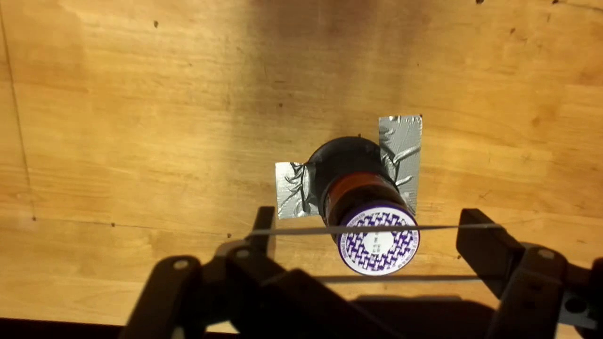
Measured from the camera, the surface at 224,129 is 14.7 in away.
The depth of the surface at 112,289 is 17.0 in.
Looking through the camera, the surface at 90,231 is about 15.9 in away.
